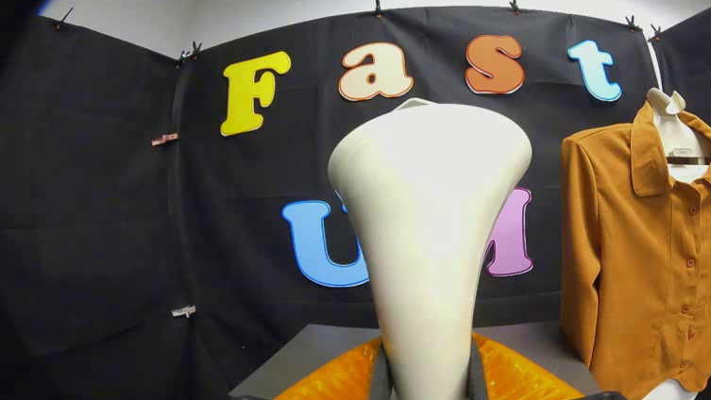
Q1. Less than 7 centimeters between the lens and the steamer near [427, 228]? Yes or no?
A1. No.

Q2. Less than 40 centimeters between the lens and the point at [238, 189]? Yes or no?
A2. No.

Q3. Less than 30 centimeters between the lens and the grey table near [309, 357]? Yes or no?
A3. No.

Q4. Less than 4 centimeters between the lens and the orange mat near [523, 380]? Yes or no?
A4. No.

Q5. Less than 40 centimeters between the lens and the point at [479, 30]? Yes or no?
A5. No.

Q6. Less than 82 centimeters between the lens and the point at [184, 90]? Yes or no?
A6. No.

